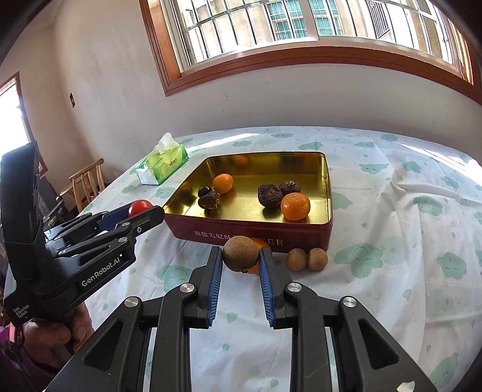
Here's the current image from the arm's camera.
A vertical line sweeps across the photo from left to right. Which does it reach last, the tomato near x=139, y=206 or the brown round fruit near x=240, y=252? the brown round fruit
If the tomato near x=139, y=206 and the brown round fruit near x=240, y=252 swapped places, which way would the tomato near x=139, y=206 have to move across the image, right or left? right
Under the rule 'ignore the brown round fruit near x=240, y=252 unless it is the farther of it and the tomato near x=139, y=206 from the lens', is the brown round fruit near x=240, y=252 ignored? yes
